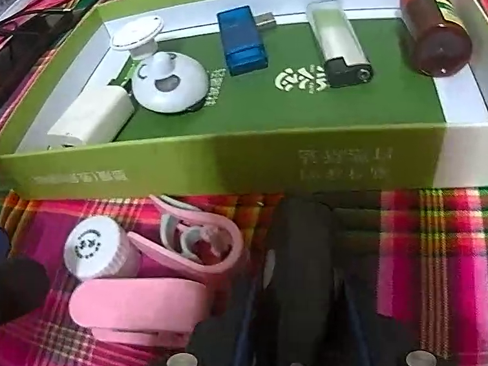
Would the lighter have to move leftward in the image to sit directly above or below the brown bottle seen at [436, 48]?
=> no
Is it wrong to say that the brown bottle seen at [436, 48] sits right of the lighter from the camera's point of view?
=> no
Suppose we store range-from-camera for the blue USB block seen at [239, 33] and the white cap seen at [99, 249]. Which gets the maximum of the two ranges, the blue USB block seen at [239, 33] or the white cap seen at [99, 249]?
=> the blue USB block
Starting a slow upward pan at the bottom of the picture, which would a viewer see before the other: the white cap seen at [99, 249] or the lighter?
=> the white cap
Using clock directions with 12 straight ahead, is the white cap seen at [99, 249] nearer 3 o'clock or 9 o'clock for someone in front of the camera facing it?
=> 3 o'clock
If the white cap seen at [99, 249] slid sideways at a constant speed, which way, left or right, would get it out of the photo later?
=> right
